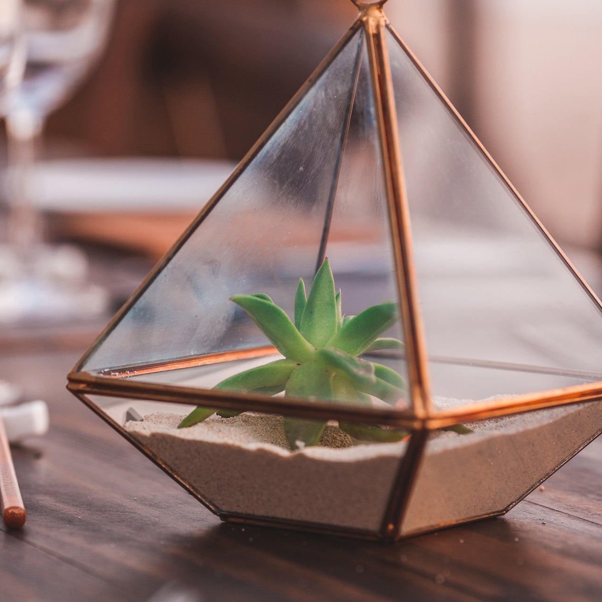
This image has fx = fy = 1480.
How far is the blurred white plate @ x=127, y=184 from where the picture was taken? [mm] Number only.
1139
